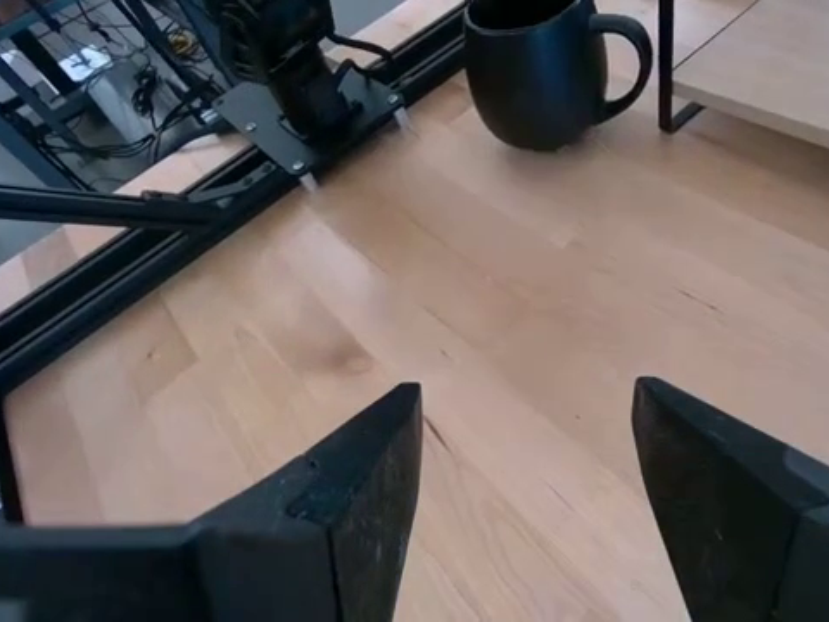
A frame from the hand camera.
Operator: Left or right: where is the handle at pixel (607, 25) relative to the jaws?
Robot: The handle at pixel (607, 25)? right.
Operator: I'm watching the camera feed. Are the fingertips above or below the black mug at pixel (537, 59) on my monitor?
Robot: The fingertips appear below the black mug at pixel (537, 59) in the shot.
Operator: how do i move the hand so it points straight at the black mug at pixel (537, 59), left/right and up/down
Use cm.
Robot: 2.7 cm to the right and 8.3 cm up should do it.
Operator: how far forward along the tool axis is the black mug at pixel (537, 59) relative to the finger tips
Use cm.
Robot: 31.3 cm in the pointing direction.
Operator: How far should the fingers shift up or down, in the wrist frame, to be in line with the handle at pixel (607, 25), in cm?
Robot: 10.5 cm up.
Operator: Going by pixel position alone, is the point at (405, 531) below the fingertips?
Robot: Yes.
